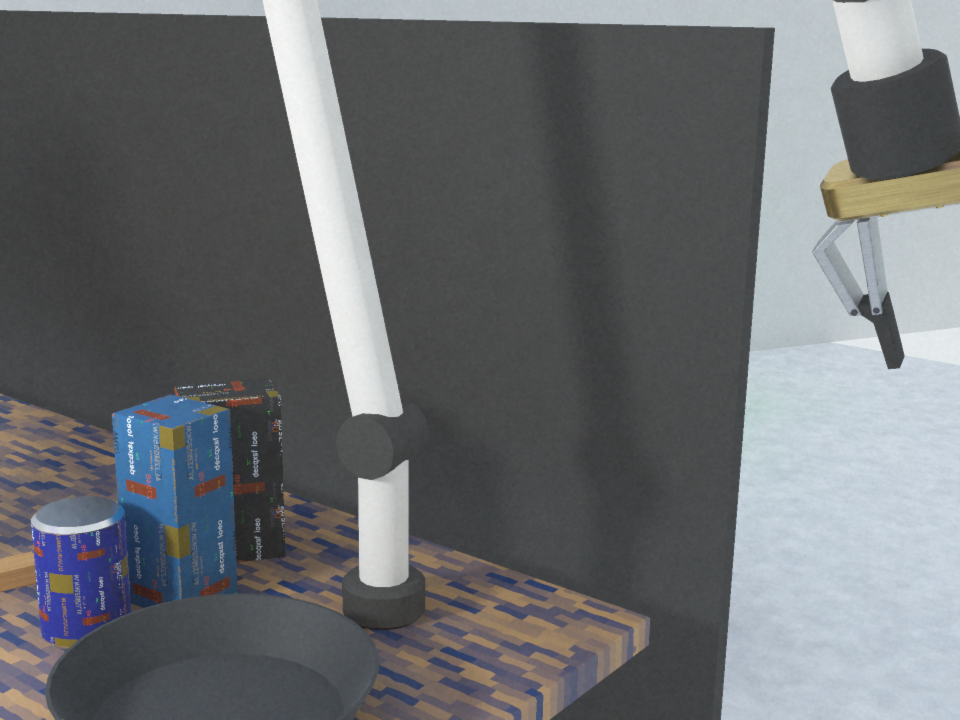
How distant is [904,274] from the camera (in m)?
5.38

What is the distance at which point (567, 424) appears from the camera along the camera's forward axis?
4.133 ft

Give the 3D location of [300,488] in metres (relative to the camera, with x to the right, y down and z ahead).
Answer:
(-0.223, 0.160, 1.535)

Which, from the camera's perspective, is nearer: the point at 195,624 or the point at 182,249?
the point at 195,624

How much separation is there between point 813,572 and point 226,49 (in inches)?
86.62

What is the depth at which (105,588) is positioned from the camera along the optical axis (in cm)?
101.5

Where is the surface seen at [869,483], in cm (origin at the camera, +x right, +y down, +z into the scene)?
(116.9, 37.1, 370.7)

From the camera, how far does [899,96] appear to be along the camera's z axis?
2.383ft

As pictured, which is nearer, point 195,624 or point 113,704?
point 113,704

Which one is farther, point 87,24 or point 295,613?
point 87,24

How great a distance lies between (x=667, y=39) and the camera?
110.3cm

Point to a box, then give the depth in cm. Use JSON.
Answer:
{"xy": [176, 499], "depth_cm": 103.8}

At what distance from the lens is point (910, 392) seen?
461.4cm

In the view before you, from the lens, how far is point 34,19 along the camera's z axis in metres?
1.67

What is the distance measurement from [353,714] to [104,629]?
0.23 m

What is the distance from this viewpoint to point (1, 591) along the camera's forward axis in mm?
1120

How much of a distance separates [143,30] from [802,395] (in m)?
3.46

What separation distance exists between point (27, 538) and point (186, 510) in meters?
0.28
